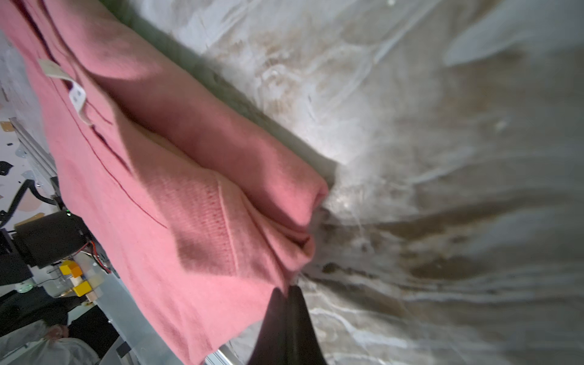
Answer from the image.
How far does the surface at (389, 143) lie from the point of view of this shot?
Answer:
6.5 cm
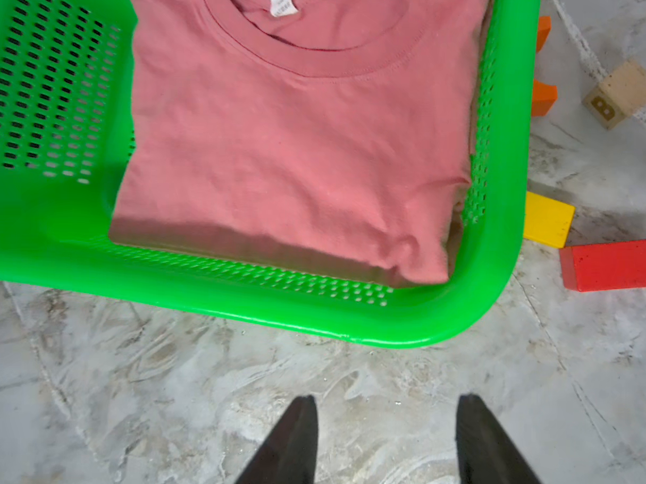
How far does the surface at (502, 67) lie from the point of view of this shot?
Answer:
16.7 cm
